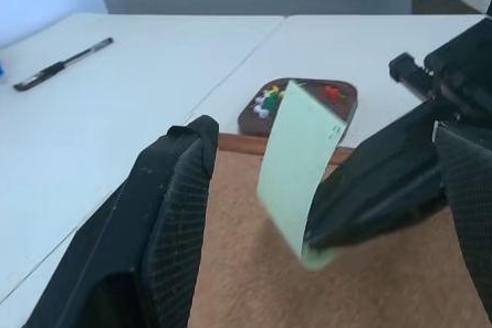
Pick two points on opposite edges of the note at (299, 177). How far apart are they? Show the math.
True size ≈ 5.5 cm
Endpoints: (293, 250), (308, 93)
Size in the image = √((308 − 293)² + (250 − 93)²) = 158 px
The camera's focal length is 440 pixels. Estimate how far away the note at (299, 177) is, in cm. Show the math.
Distance = focal length × true size ÷ size in the image = 440 × 5.5 ÷ 158 = 15.3 cm
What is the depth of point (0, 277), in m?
0.26
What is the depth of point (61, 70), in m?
0.53
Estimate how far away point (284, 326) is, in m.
0.19
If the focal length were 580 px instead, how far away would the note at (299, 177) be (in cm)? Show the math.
Distance = focal length × true size ÷ size in the image = 580 × 5.5 ÷ 158 = 20.2 cm
